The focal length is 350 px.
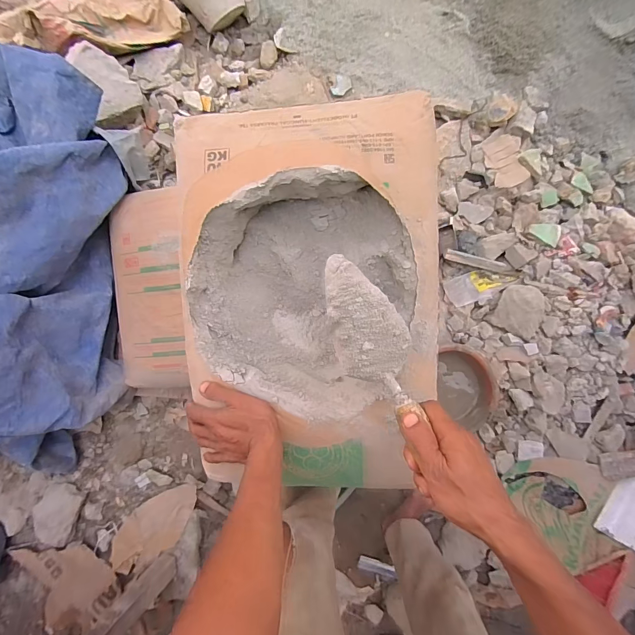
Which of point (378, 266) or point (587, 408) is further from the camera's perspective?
point (587, 408)

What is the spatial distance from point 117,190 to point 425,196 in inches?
35.23

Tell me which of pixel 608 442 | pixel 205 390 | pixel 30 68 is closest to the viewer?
pixel 205 390

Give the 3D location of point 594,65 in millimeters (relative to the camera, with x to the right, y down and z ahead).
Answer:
(949, -864, 1202)

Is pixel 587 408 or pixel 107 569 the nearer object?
pixel 587 408

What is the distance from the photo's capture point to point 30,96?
875 mm

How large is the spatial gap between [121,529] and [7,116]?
4.302 feet

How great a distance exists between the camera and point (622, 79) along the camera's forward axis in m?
1.19

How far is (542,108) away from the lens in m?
1.23

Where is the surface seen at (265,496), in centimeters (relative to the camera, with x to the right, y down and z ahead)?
(-5.8, 19.8, 38.8)

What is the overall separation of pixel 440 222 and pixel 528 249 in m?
0.29

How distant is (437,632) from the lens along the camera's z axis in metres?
0.67

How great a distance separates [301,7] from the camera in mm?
1331

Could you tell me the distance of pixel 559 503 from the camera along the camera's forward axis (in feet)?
3.53

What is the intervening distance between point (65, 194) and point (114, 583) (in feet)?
4.06

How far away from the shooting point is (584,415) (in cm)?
108.5

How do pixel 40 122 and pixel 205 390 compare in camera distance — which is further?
pixel 40 122

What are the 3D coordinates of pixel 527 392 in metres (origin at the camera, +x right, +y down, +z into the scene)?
(0.641, 0.229, 1.070)

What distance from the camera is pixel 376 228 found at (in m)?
0.52

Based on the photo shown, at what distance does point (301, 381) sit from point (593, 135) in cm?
140.4

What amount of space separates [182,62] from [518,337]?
150.6 centimetres

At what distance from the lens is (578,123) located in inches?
47.86

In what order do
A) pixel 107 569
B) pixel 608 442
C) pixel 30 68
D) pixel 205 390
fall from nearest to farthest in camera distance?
pixel 205 390
pixel 30 68
pixel 608 442
pixel 107 569
